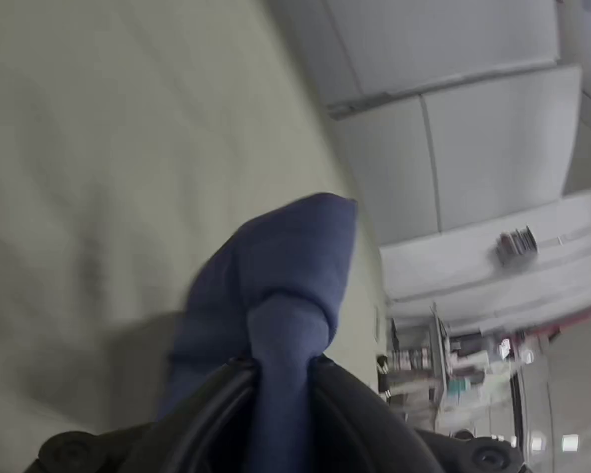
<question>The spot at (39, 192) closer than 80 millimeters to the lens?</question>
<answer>No.</answer>
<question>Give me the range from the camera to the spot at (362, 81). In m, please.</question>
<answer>About 1.268 meters.</answer>
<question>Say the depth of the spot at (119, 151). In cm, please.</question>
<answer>About 20.7 centimeters.</answer>
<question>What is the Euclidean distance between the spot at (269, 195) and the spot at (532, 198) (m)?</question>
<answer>About 2.200 meters.</answer>
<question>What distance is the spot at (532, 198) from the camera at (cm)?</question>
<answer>About 164.9 centimeters.</answer>
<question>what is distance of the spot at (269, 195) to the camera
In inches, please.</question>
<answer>About 18.6 inches.</answer>
